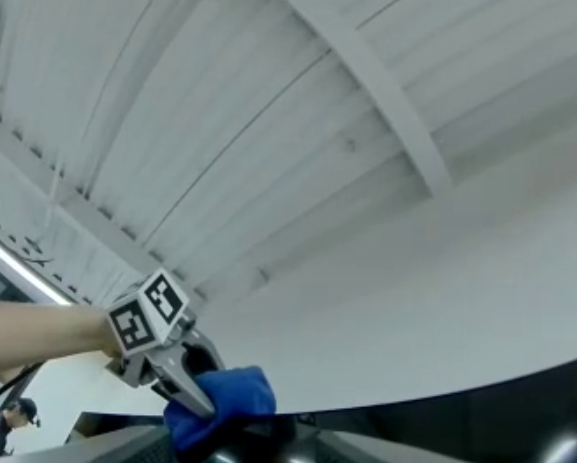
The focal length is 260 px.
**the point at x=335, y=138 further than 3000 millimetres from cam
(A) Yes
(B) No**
(B) No

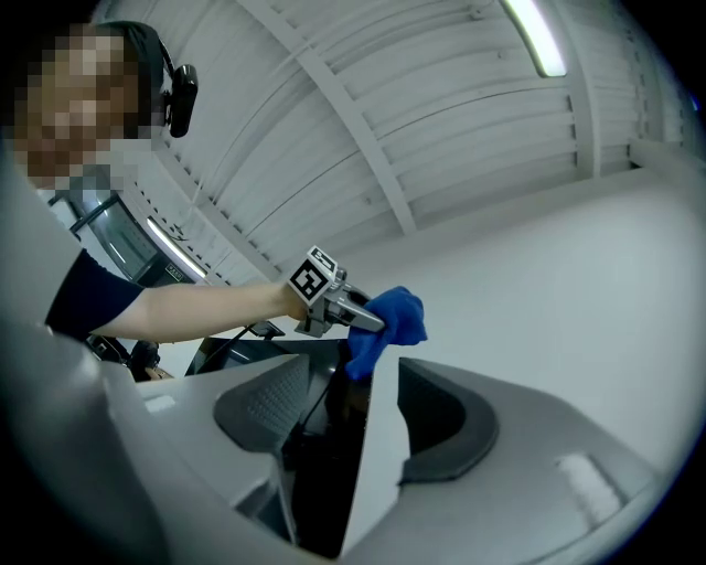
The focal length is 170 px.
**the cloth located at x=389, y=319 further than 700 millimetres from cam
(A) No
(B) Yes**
(A) No

